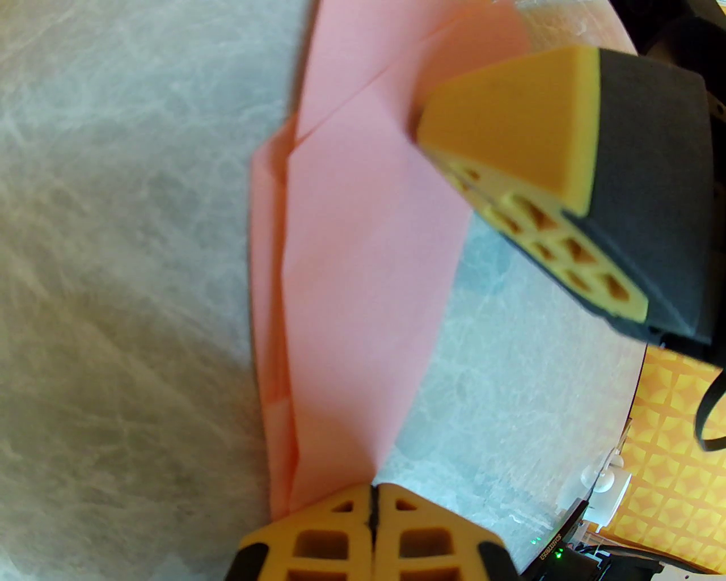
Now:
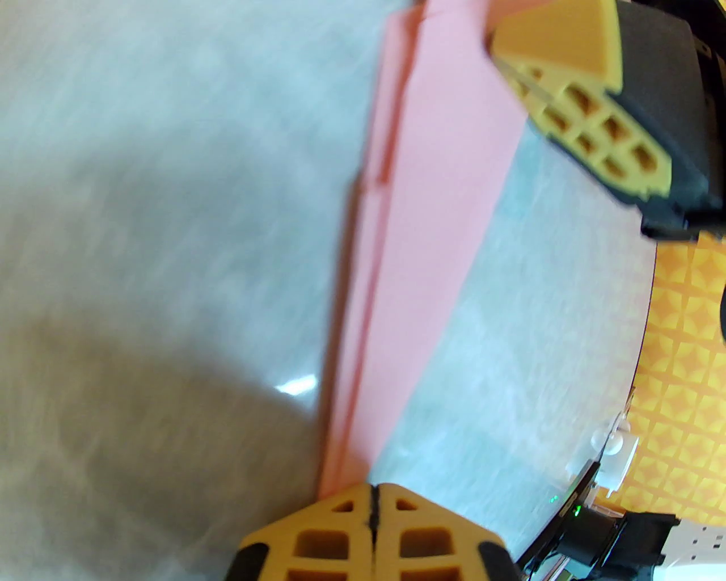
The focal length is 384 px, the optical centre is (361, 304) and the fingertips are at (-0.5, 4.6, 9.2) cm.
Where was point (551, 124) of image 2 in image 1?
[501, 222]
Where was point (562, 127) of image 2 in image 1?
[514, 229]
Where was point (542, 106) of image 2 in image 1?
[487, 205]
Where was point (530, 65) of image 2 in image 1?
[464, 165]
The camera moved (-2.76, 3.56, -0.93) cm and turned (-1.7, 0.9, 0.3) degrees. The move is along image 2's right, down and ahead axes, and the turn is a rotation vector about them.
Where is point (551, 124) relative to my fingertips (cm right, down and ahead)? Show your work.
Same point in image 1: (501, 222)
Lens distortion: too large to triangulate
Estimated depth ≈ 9.7 cm
Right of the camera ≈ 5.9 cm
Down from the camera ≈ -5.6 cm
From the fingertips = (right, down, depth) - fingertips = (5.9, -5.6, 9.7) - (-0.5, 4.6, 9.2) = (6.4, -10.2, 0.5) cm
Would closing now pinch that exact spot? no
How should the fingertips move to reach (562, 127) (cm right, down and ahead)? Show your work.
Same point in image 1: (514, 229)
Lens distortion: too large to triangulate
Estimated depth ≈ 9.4 cm
Right of the camera ≈ 6.1 cm
Down from the camera ≈ -5.4 cm
From the fingertips = (right, down, depth) - fingertips = (6.1, -5.4, 9.4) - (-0.5, 4.6, 9.2) = (6.6, -10.0, 0.2) cm
Would closing now pinch that exact spot? no
